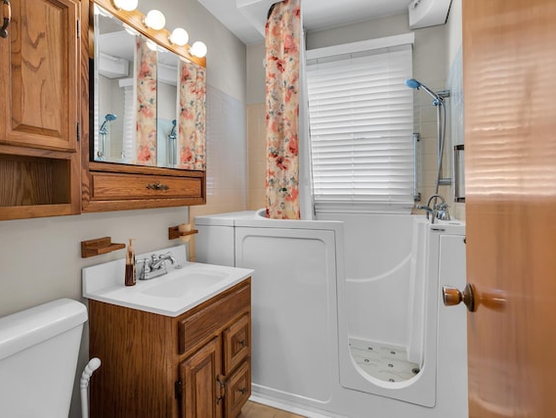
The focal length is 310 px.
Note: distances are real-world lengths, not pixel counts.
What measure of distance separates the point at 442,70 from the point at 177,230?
2116 millimetres

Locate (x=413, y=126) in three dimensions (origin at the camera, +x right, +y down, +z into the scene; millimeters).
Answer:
(997, -602, 2298)

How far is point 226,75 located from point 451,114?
1624 mm

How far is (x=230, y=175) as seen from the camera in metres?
2.46

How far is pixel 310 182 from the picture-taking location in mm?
1952

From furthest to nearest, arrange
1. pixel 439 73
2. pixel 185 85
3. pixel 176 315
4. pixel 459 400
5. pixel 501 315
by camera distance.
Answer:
pixel 439 73 → pixel 185 85 → pixel 459 400 → pixel 176 315 → pixel 501 315

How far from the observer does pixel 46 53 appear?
39.7 inches

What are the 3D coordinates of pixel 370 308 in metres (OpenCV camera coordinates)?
(0.69, 0.74, 2.33)

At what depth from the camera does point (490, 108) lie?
545mm

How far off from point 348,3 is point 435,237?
68.8 inches

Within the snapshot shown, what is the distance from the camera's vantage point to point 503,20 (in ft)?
1.58

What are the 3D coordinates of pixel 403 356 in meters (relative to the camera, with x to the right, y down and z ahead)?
(0.84, 0.99, 2.10)

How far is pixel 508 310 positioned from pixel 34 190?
140 cm

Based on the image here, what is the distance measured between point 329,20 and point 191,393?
2584 mm

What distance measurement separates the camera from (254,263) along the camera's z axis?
6.01 ft

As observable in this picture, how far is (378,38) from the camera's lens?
2330 mm

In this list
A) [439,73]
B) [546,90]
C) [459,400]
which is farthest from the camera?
[439,73]

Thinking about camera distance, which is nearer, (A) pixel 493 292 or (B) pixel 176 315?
(A) pixel 493 292

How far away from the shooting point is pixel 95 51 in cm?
123

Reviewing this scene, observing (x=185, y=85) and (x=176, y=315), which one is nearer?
(x=176, y=315)

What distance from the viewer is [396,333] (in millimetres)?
2246

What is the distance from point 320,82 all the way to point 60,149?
6.60ft

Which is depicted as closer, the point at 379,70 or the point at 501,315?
the point at 501,315
